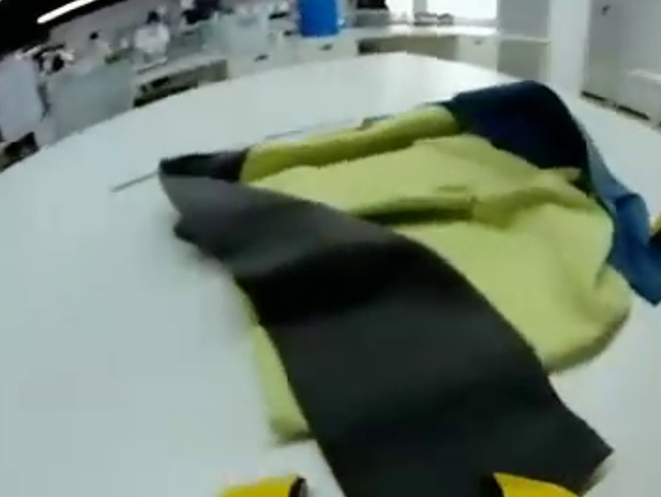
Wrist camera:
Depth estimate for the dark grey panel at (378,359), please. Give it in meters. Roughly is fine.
0.15
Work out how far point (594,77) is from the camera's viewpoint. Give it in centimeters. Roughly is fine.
379
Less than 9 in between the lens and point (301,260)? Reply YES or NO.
YES
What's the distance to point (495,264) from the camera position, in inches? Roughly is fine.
8
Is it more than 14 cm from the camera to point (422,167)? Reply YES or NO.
YES
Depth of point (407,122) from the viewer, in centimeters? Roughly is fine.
36
